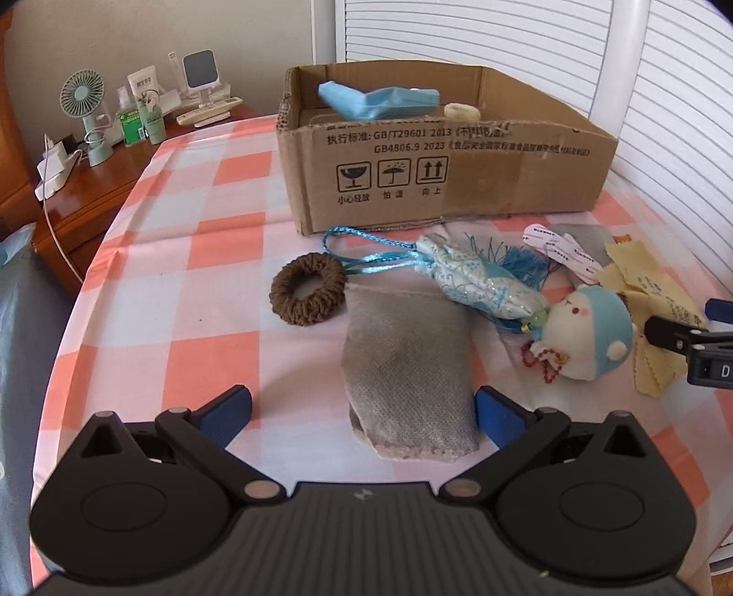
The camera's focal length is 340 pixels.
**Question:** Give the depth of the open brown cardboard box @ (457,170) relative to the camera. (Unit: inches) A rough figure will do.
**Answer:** 8 inches or so.

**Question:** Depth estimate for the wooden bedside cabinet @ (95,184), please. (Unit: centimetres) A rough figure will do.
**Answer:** I'd estimate 44 centimetres.

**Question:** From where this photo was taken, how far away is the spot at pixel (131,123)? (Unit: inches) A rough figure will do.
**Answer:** Its depth is about 19 inches.

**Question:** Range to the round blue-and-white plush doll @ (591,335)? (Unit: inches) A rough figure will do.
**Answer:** 5 inches.

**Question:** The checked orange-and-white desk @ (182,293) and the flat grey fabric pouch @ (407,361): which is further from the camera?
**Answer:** The checked orange-and-white desk is more distant.

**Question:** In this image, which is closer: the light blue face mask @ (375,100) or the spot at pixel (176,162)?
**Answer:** The light blue face mask @ (375,100) is in front.

